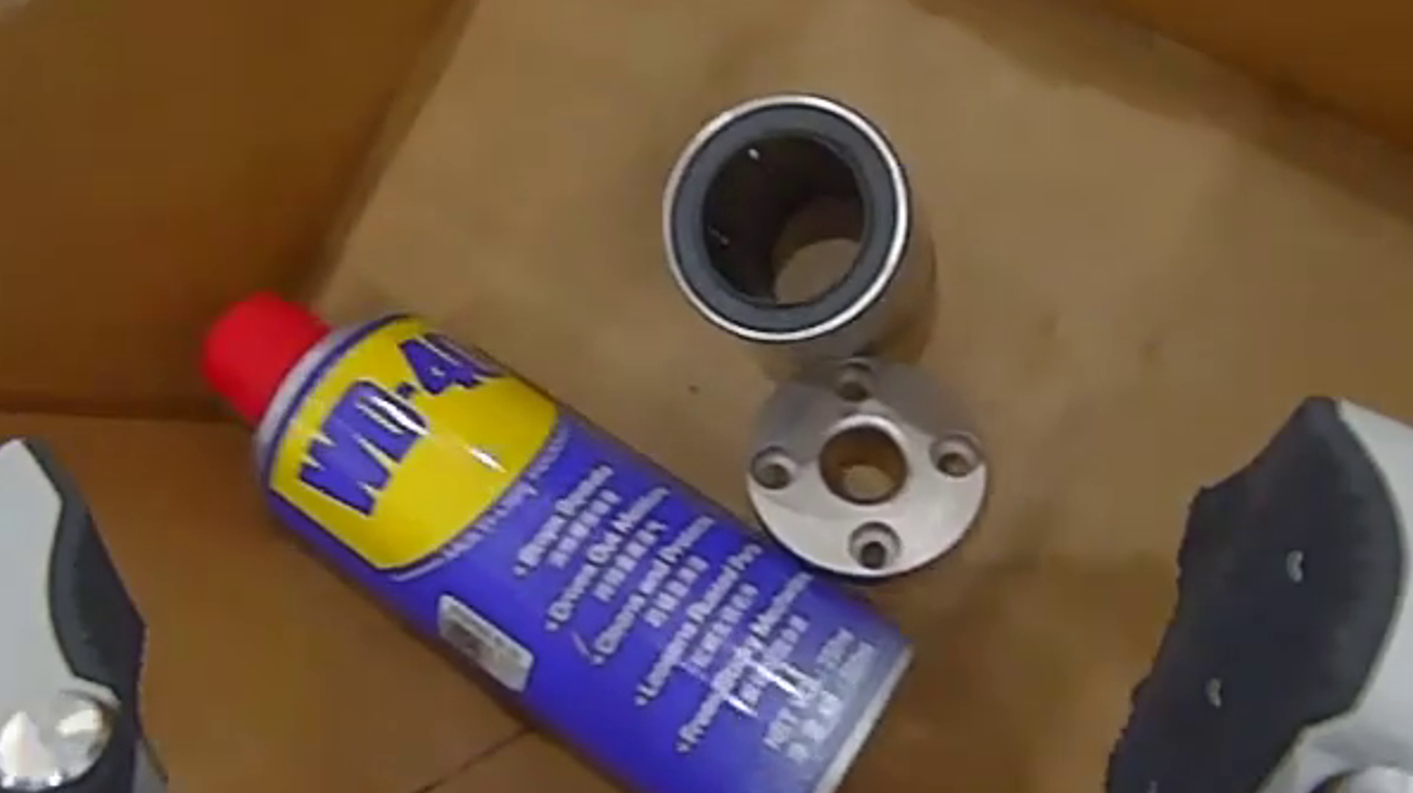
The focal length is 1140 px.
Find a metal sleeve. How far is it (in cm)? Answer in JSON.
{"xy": [806, 252], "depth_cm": 29.0}
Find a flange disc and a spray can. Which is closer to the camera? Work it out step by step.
Flange disc: at (870, 478), depth: about 27.5 cm
Spray can: at (580, 578), depth: about 24.6 cm
Depths: 24.6 < 27.5
Closer: spray can
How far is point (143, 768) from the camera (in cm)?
8.6
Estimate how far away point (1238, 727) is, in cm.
8.2
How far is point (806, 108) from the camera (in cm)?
23.0
